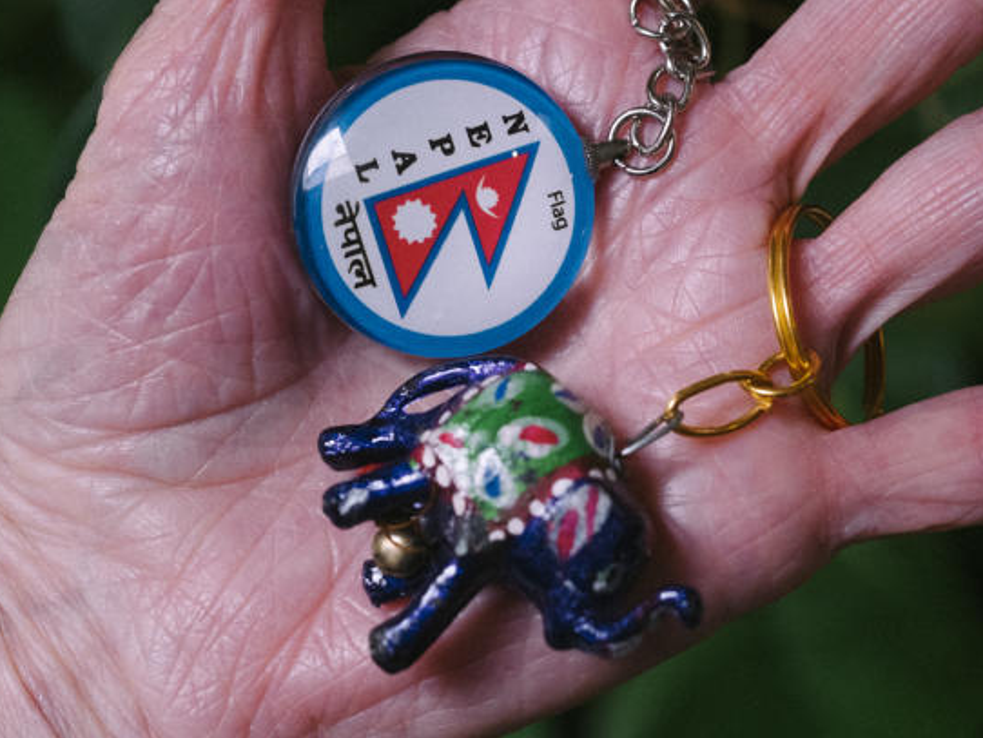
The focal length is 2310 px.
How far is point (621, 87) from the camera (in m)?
0.282
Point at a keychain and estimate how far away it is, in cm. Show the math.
Location: (543, 483)
Endpoints: (361, 568), (880, 334)
Span in pixels = √((880 − 361)² + (568 − 334)²) = 569 px
Actual span ≈ 6.2 cm
Depth = focal length × actual span ÷ span in pixels = 2310 × 6.2 ÷ 569 = 25.2 cm
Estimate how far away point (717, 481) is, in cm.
26.2
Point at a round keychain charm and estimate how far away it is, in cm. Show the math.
Location: (443, 205)
Endpoints: (387, 64), (501, 345)
Span in pixels = √((501 − 387)² + (345 − 64)²) = 303 px
Actual span ≈ 3.6 cm
Depth = focal length × actual span ÷ span in pixels = 2310 × 3.6 ÷ 303 = 27.4 cm
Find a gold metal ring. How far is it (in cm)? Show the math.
Location: (789, 327)
Endpoints: (777, 216), (849, 423)
Span in pixels = √((849 − 777)² + (423 − 216)²) = 219 px
Actual span ≈ 2.5 cm
Depth = focal length × actual span ÷ span in pixels = 2310 × 2.5 ÷ 219 = 26.4 cm
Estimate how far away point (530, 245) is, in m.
0.274
